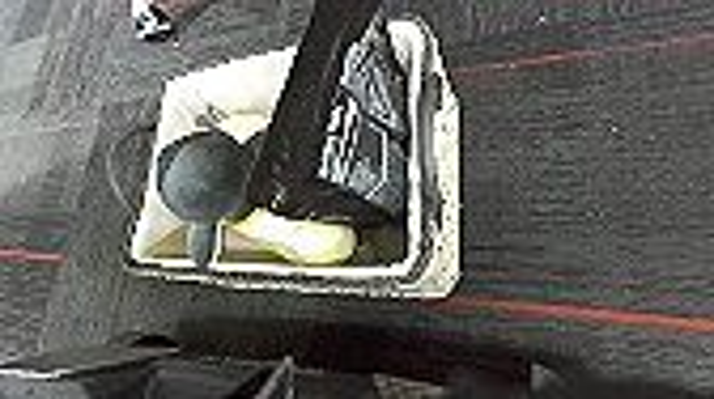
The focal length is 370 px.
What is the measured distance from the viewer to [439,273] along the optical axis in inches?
14.93

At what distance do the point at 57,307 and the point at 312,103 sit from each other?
79.2 centimetres

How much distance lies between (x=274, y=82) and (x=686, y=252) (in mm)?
521

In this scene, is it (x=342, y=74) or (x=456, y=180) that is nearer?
(x=342, y=74)

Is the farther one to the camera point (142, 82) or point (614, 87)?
point (142, 82)

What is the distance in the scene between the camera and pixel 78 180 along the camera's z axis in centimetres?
84.6

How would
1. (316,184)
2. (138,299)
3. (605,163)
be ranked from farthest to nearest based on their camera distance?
(138,299) → (605,163) → (316,184)

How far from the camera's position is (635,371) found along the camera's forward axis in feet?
1.257

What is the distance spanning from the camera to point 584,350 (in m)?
0.405

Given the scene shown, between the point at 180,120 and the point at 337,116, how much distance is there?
0.319 metres

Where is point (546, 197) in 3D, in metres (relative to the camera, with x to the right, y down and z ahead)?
(0.247, -0.007, 0.458)

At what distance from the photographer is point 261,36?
2.397ft

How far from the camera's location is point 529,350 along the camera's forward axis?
425 millimetres

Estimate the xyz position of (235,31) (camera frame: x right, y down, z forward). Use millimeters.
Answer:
(-229, -353, 763)

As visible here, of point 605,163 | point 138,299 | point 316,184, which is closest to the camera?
point 316,184

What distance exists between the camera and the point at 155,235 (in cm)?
49.4

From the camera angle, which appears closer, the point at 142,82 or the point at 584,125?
the point at 584,125

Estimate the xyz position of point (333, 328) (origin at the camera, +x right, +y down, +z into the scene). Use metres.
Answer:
(-0.019, 0.178, 0.523)

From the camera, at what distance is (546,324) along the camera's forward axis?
0.424 metres

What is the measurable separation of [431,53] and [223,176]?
0.256 meters

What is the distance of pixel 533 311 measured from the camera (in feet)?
1.419

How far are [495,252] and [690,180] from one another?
218mm

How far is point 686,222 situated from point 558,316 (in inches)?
6.52
